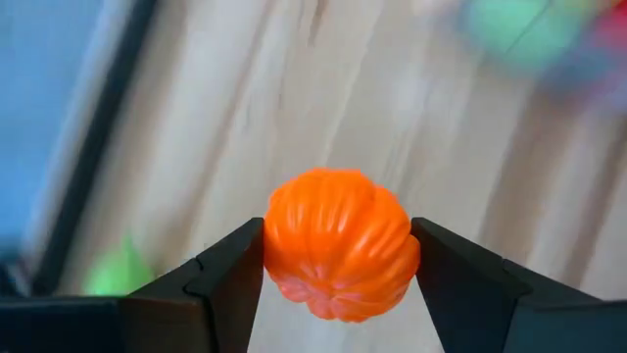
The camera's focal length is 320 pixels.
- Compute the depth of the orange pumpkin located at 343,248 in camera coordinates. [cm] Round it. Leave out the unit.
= 9
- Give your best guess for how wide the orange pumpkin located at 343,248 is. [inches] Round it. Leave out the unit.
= 2
